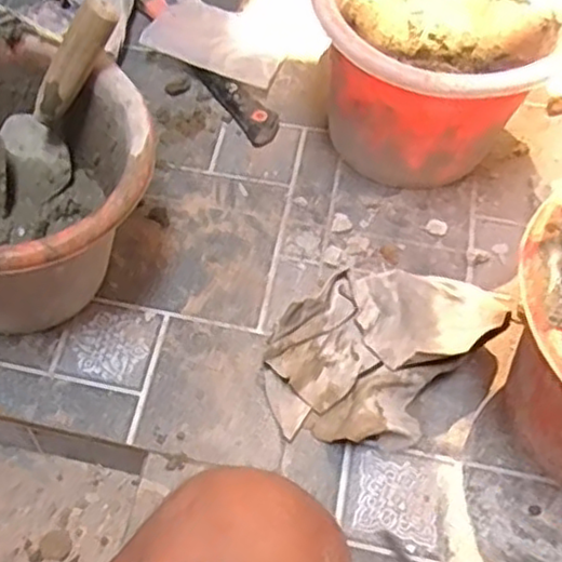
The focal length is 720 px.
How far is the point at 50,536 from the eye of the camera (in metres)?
0.677

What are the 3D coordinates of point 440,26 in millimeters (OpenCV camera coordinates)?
(182, -299, 954)

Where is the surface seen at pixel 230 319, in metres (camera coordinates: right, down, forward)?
(-0.055, 0.042, 0.766)

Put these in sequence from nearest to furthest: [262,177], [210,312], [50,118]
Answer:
[50,118], [210,312], [262,177]

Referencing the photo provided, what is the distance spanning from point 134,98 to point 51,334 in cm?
24.8

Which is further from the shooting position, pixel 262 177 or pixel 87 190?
pixel 262 177

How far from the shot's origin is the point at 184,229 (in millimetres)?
824

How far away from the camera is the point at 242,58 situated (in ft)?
3.193

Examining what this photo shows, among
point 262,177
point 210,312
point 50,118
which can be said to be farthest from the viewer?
point 262,177

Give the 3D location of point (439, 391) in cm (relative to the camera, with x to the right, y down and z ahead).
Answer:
(15.1, 11.1, 73.5)

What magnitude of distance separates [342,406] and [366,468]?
6.2cm

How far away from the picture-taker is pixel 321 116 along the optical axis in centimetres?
95.4

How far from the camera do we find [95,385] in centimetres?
69.6

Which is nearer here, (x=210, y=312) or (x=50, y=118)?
(x=50, y=118)

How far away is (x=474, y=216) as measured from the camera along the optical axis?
87.5 cm

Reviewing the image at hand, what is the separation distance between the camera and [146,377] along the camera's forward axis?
70.9 centimetres

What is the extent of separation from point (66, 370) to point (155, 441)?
0.395ft

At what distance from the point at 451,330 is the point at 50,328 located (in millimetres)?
391

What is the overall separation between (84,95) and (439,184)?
41.5 centimetres

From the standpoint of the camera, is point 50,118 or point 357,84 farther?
point 357,84

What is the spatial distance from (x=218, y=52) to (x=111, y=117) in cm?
32.5

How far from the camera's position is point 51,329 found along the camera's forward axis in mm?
723

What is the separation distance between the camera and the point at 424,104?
0.758m
